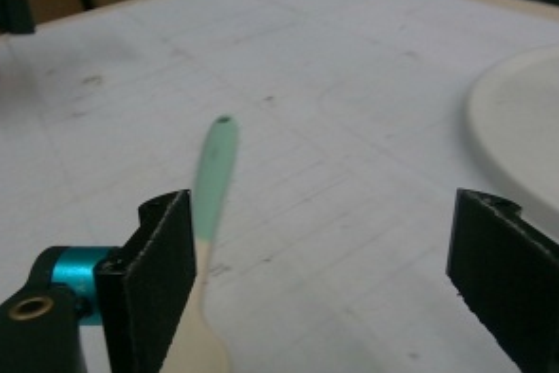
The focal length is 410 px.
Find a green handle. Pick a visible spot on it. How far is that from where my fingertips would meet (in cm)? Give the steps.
Where the fingertips would meet: at (312, 226), depth ~ 11.2 cm
Green handle: at (216, 159), depth ~ 23.7 cm
Ahead = object depth - fingertip depth = 23.7 - 11.2 = 12.5 cm
Right of the fingertips ~ -4.5 cm
Down from the fingertips ~ -3.1 cm
Distance = sqrt(ahead**2 + right**2 + down**2) = sqrt(12.5**2 + (-4.5)**2 + (-3.1)**2) = 13.6 cm
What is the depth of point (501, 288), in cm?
8.5
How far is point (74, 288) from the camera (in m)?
0.073
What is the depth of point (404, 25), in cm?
35.9
